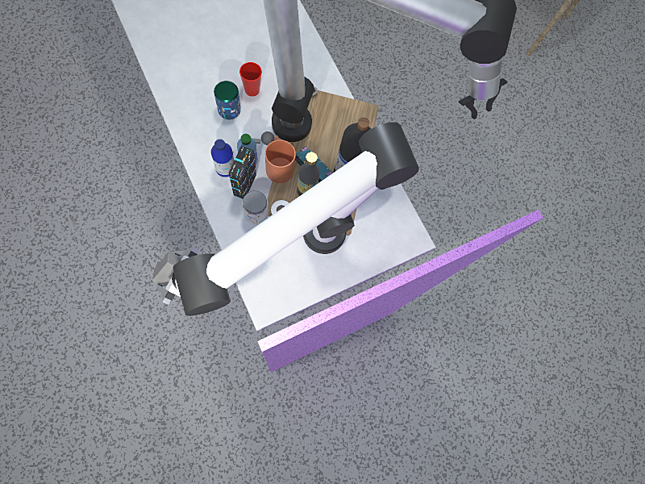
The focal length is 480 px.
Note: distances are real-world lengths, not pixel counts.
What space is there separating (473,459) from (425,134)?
162.8 centimetres

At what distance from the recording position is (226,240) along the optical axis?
4.750 feet

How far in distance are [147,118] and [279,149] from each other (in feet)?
4.37

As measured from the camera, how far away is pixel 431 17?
1000 millimetres

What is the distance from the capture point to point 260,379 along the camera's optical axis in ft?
7.18

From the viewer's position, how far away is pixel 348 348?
226.6cm

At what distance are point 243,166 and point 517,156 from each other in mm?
1843

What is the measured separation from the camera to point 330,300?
2322mm

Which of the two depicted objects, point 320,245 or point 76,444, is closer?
point 320,245

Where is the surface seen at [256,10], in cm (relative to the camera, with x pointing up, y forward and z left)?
(81.0, 169.2, 23.0)

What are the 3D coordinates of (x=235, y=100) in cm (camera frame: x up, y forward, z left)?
(43.0, 147.3, 26.6)

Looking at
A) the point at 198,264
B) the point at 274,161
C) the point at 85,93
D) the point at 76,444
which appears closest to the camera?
the point at 198,264

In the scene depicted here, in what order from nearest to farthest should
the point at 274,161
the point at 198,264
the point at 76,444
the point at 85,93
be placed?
the point at 198,264
the point at 274,161
the point at 76,444
the point at 85,93

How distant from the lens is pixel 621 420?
2.29 metres

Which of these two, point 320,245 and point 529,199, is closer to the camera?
point 320,245

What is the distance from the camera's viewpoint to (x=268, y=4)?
3.475 feet

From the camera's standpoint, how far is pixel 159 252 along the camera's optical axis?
7.587 feet

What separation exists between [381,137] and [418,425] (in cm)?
161.3

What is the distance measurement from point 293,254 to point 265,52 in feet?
2.34

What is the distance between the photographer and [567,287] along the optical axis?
8.040 feet

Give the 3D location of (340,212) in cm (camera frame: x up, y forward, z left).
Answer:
(7.4, 121.9, -4.6)

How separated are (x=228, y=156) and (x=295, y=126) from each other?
0.812 ft
